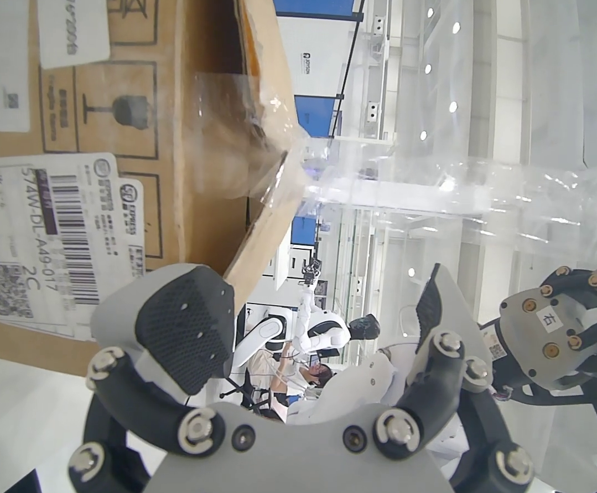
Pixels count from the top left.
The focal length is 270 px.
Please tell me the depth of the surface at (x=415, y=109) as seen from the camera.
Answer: 5.688 m
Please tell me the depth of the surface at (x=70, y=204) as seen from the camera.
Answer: 0.118 m
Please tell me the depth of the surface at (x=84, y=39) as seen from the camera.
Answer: 0.099 m
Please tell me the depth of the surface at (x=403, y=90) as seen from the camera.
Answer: 5.698 m
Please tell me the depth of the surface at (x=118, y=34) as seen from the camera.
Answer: 0.098 m
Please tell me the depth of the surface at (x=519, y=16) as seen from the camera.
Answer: 4.106 m
